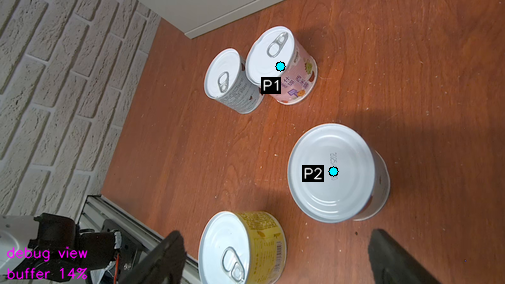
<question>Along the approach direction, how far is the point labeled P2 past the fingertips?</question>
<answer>7.6 cm</answer>
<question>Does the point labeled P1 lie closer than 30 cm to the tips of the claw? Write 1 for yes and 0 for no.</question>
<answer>1</answer>
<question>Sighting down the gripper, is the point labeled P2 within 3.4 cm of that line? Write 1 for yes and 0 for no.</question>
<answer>0</answer>
